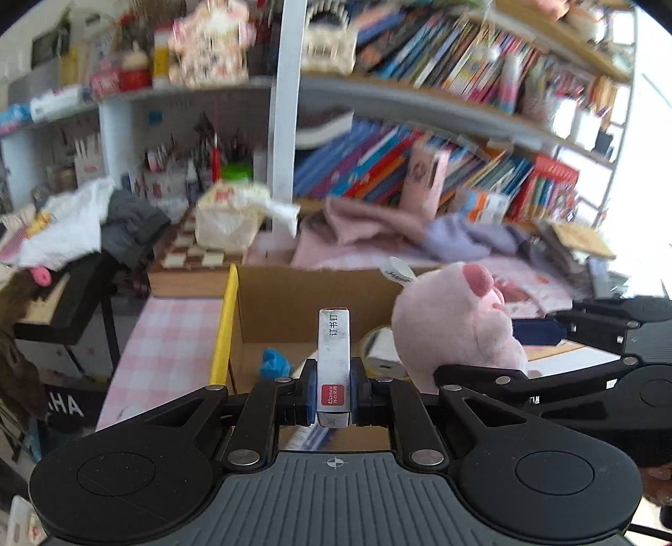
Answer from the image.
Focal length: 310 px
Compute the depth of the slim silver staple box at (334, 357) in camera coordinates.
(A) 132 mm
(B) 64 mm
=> (A)
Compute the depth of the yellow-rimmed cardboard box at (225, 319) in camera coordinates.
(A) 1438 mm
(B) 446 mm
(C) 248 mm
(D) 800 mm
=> (C)
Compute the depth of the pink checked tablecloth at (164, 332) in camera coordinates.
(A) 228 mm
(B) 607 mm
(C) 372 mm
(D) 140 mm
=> (C)
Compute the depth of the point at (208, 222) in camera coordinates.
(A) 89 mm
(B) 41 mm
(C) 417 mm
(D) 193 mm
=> (C)
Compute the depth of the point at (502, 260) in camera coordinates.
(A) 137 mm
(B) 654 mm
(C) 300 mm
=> (B)
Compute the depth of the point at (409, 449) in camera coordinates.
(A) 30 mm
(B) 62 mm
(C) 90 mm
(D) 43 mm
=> (B)
